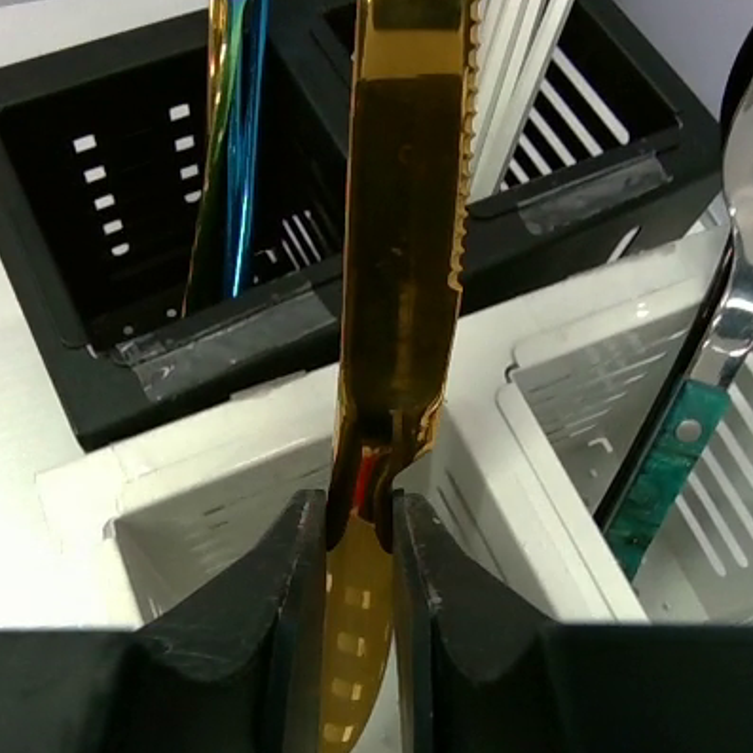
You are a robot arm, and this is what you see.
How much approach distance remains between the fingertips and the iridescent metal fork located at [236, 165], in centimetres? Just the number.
10.0
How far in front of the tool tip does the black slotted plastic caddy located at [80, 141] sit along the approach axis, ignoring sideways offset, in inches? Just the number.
4.2
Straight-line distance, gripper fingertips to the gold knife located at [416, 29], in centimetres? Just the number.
8.8
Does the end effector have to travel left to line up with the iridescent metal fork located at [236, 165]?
yes
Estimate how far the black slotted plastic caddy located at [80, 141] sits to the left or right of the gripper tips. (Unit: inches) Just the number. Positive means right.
-3.0
